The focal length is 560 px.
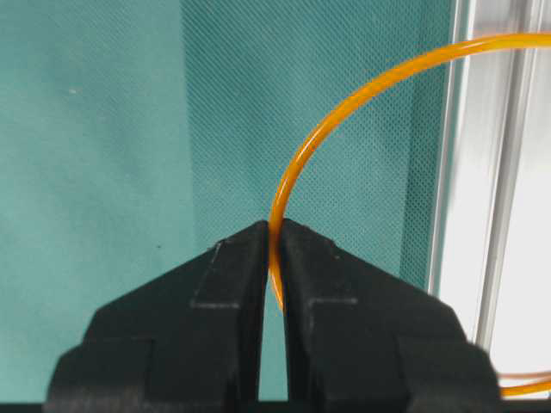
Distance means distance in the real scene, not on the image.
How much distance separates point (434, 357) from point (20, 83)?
19.4 centimetres

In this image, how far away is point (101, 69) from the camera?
8.15 inches

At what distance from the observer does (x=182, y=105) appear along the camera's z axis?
0.209 m

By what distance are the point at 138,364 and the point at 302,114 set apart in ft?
0.489

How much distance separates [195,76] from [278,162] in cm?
4.4

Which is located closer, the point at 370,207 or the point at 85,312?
the point at 370,207

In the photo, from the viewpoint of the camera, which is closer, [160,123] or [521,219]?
[521,219]

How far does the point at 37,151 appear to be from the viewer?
22.3 cm

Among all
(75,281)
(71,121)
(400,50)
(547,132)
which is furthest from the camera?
(75,281)

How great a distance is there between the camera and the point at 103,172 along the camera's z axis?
224 mm

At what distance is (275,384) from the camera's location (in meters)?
0.259

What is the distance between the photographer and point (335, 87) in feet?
0.658

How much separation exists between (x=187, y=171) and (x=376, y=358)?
15.8cm

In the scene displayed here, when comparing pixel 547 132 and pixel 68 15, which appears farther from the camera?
pixel 68 15

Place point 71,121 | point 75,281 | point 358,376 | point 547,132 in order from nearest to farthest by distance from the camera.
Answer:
point 358,376, point 547,132, point 71,121, point 75,281

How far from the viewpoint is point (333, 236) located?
0.737 feet

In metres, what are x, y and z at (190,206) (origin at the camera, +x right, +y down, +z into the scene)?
(-0.033, -0.004, 0.226)

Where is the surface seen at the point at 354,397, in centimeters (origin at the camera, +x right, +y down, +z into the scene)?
(1.0, 2.2, 6.8)

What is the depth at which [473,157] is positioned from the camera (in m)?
0.177

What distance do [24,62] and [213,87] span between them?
0.072 m

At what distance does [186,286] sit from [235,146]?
0.126 m

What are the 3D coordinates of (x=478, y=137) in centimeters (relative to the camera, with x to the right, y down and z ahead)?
(6.5, -2.4, 17.4)

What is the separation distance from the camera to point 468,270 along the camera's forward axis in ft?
0.634
